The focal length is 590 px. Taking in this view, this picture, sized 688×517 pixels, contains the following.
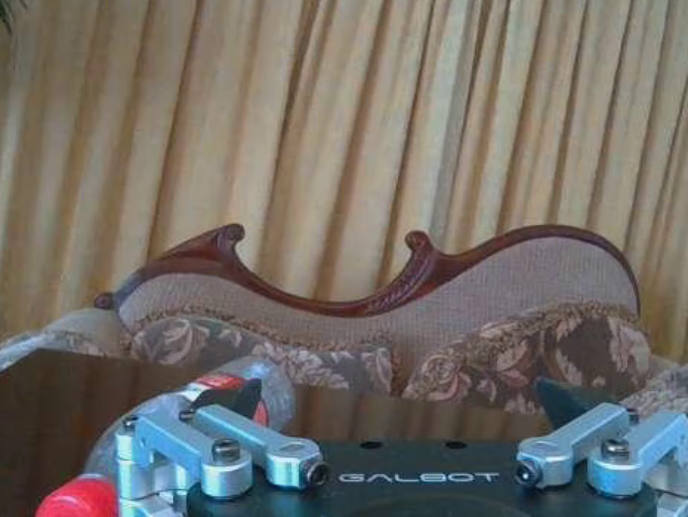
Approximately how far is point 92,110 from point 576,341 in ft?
5.945

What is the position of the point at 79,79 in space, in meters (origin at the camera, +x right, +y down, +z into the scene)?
(-0.946, -0.642, 2.120)

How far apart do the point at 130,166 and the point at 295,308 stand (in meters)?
0.927

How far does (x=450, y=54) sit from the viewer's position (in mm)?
2261

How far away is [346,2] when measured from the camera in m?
2.235

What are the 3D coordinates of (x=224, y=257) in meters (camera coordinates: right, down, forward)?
(-0.346, -0.004, 1.717)

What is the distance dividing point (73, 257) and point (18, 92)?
605 mm

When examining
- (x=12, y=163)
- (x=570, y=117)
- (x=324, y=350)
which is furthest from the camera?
(x=570, y=117)

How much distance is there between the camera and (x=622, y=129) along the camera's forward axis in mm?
2428

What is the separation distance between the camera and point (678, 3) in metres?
2.422

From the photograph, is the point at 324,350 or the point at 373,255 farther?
the point at 373,255

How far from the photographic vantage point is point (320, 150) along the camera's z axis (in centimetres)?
226.9

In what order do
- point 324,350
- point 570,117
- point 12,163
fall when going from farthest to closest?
1. point 570,117
2. point 12,163
3. point 324,350

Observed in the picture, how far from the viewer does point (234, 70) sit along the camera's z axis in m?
2.200

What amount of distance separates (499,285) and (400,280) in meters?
0.308

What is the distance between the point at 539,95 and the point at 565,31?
0.958 feet

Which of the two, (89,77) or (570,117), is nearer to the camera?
(89,77)

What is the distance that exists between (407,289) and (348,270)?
1.762 feet

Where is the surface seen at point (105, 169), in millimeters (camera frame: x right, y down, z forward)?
(-867, -325, 2164)

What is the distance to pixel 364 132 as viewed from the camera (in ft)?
7.500

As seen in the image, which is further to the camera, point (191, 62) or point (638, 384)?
point (191, 62)

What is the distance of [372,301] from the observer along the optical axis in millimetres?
1794

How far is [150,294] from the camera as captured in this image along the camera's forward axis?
164.9 cm
